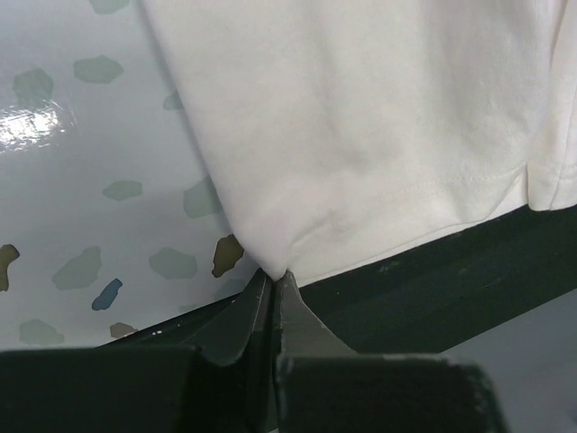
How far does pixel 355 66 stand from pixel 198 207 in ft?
0.233

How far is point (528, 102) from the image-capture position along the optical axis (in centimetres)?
13.9

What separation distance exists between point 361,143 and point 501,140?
0.064 metres

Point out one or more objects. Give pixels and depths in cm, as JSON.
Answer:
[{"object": "white t-shirt", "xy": [361, 135], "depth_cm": 12.9}]

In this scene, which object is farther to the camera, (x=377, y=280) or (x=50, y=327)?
(x=377, y=280)

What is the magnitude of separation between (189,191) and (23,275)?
6.0cm

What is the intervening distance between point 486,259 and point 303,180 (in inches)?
5.14

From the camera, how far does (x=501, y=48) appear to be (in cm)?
12.8

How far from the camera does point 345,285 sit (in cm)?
16.9

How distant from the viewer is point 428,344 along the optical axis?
8.77 inches

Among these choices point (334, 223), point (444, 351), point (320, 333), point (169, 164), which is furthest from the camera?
point (444, 351)

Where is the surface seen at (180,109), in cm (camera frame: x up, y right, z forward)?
(3.3, -3.4, 10.4)

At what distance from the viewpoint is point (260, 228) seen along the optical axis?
0.130m

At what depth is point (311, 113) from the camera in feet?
0.386

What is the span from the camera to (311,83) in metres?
0.112

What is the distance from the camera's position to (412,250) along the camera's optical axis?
0.567 feet

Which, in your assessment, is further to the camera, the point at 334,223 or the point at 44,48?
the point at 334,223

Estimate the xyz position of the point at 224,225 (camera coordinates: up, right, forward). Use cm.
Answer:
(-0.2, -2.6, 13.1)
